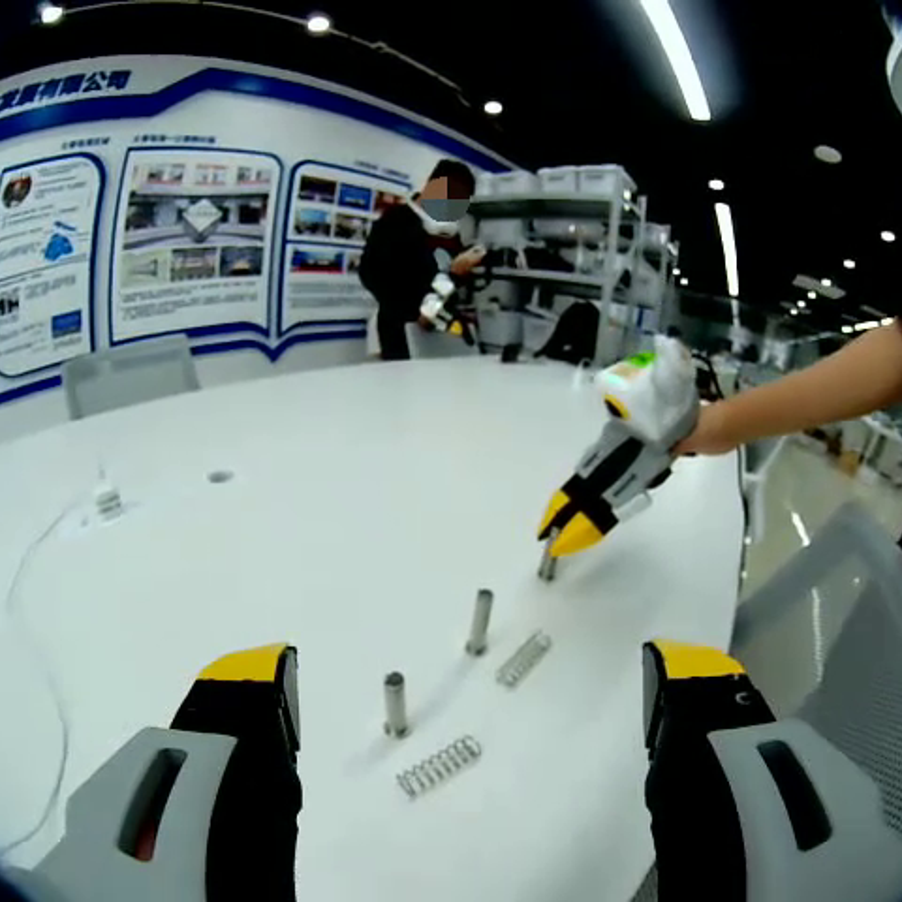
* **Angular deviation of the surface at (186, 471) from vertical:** 90°
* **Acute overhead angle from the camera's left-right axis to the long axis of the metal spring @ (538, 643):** 49°
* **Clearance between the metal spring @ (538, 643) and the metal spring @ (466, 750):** 5 cm
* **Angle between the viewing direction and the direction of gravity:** 68°
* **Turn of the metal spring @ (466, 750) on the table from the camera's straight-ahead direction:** 49°
